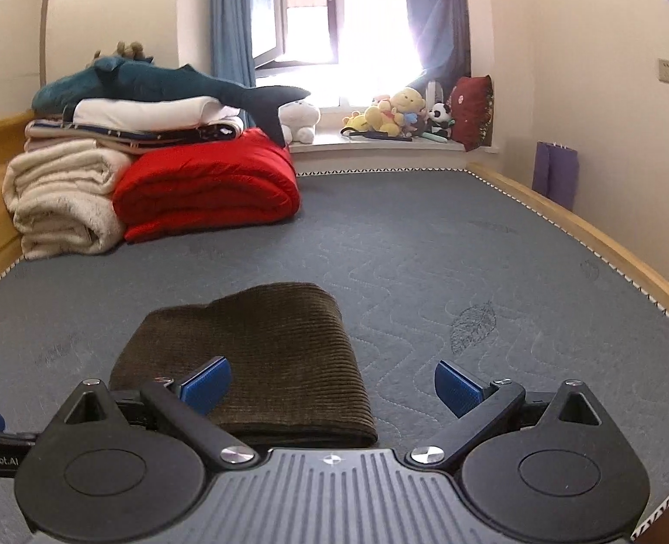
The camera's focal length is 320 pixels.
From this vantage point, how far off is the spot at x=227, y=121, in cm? I'd estimate 86.9 centimeters.
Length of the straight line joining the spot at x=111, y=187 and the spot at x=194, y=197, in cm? Approximately 30.2 centimeters.
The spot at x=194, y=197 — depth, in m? Its depth is about 0.834 meters.
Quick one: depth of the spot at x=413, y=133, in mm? I'd estimate 1449 millimeters.
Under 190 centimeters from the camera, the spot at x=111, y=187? Yes.
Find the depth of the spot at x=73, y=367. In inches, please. Somewhere near 16.6 inches.
